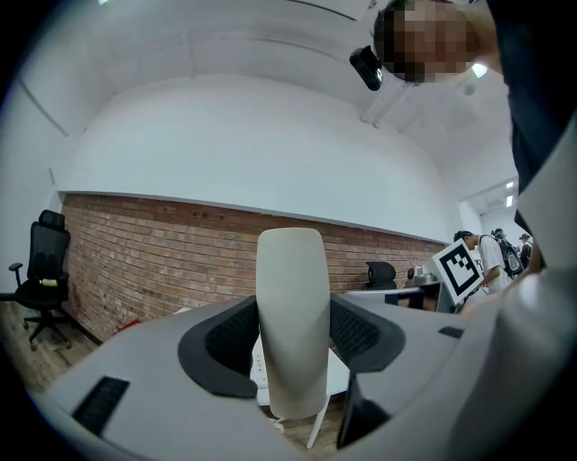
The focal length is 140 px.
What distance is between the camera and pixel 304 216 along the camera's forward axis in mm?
863

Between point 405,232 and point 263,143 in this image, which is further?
point 405,232

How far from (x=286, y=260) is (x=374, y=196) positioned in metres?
1.201

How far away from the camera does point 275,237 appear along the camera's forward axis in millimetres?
107

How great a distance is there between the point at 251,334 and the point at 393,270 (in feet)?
3.790

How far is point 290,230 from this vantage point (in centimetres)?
10.8

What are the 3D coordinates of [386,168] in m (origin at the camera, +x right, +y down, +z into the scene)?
(0.975, -0.621, 1.151)

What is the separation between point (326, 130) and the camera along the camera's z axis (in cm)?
105.4

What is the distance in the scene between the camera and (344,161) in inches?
40.06

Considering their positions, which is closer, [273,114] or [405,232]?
[273,114]

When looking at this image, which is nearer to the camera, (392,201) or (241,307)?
(241,307)

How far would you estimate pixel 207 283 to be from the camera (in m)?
0.747

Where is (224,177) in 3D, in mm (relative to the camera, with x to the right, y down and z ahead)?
(-410, -321, 763)

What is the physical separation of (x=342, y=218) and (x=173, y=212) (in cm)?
117.7

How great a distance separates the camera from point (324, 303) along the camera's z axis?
99 mm

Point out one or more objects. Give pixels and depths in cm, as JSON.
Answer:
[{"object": "handset", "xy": [290, 325], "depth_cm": 9.2}]

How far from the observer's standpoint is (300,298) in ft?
0.316

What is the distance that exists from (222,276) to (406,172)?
209.8 cm
